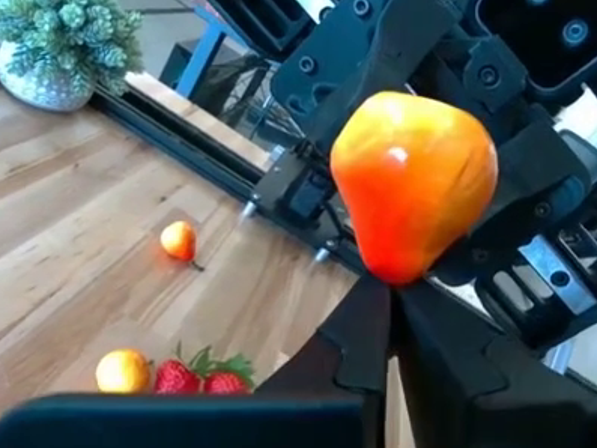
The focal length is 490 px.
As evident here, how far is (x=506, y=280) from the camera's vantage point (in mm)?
187

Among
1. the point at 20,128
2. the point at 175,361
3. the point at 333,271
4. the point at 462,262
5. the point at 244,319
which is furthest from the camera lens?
the point at 333,271

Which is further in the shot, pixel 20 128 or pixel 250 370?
pixel 20 128

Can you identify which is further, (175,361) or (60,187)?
(60,187)

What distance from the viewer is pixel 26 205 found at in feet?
1.416

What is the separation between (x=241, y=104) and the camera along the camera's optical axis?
2.581 meters

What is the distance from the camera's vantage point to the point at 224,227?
0.564 meters

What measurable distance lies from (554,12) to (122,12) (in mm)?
469

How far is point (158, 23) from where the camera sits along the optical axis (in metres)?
3.529

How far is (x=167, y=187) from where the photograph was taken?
56.5 centimetres

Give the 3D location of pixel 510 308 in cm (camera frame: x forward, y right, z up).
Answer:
(18.7, 8.4, -3.4)

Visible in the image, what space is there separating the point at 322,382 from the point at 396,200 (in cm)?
4.1

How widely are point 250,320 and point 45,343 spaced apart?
17.4 cm

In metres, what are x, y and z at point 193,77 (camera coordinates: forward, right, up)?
(1.651, -0.349, 0.490)

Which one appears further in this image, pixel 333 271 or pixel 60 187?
pixel 333 271

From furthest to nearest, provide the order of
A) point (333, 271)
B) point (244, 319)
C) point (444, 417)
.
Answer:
point (333, 271) → point (244, 319) → point (444, 417)

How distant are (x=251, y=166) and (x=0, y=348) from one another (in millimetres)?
399

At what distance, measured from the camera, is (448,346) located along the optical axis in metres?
0.069

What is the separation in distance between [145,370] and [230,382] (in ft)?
0.199

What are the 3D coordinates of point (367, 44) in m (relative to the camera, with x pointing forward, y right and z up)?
(0.151, 0.022, 0.057)

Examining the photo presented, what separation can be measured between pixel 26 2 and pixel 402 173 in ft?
1.699

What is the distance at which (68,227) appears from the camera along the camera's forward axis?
0.436 m

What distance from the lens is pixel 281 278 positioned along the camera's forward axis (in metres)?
0.543
